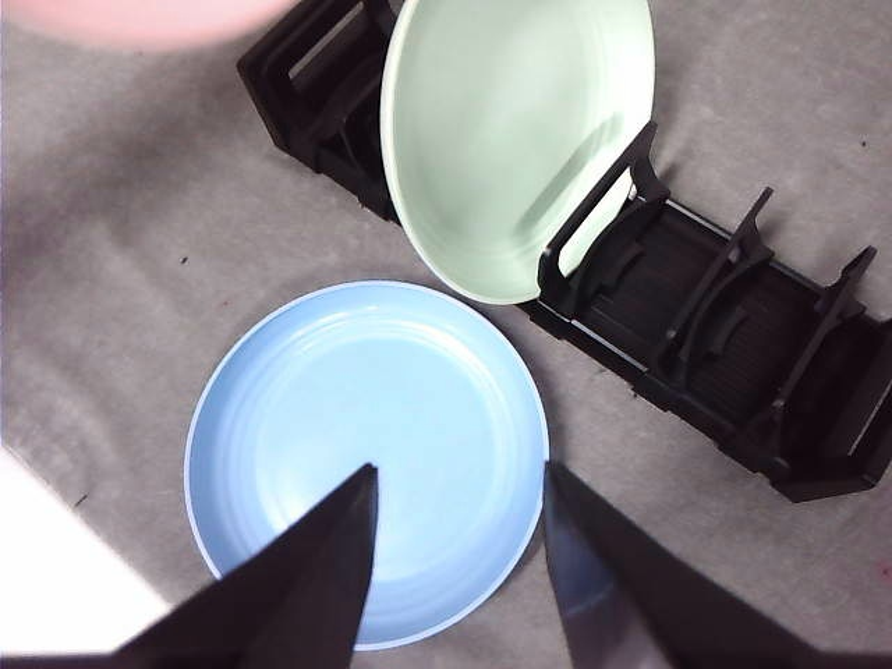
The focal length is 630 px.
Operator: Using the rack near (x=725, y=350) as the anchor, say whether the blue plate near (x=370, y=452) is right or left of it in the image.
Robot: left
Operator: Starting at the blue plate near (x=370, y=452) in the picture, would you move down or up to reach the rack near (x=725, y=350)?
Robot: up
